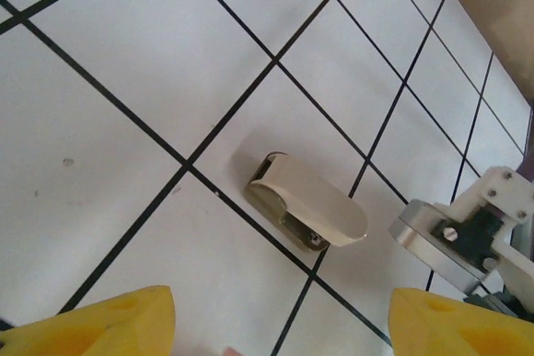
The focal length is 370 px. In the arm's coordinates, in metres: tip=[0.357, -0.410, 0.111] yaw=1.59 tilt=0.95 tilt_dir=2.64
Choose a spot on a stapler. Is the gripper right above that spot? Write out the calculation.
Stapler: pixel (307, 199)
Spot straight below the gripper: (162, 299)
Gap right in the picture ≈ 0.064 m
Gap up in the picture ≈ 0.052 m
Picture right, in the arm's axes = (cos(yaw), sin(yaw)) = (cos(1.59), sin(1.59)) = (-0.019, 1.000)
Picture up, in the arm's axes = (-sin(yaw), cos(yaw)) = (-1.000, -0.019)
Move = gap right × picture right + gap up × picture up = 0.064 × (-0.019, 1.000) + 0.052 × (-1.000, -0.019) = (-0.053, 0.063) m
Goal = tip + move = (0.357, -0.410) + (-0.053, 0.063) = (0.304, -0.347) m
Distance to move = √((-0.053)² + 0.063²) = 0.082 m
Lined up (within 0.02 m)? 0.082 ≥ 0.02, so no
